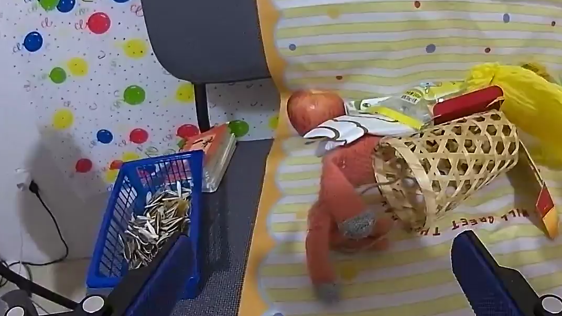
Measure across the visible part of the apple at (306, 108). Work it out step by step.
True span ~ 7.2 cm
Opposite edges: (289, 118), (336, 94)
Apparent span = sqrt((336 - 289)**2 + (118 - 94)**2) = 53 px
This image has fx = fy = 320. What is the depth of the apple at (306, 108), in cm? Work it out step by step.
Distance = focal length * true span / apparent span = 320 * 7.2 / 53 = 43.5 cm
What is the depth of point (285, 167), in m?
0.402
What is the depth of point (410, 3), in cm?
38.2
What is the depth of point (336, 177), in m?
0.271
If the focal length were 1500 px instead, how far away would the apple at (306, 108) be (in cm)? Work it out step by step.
Distance = focal length * true span / apparent span = 1500 * 7.2 / 53 = 203.8 cm
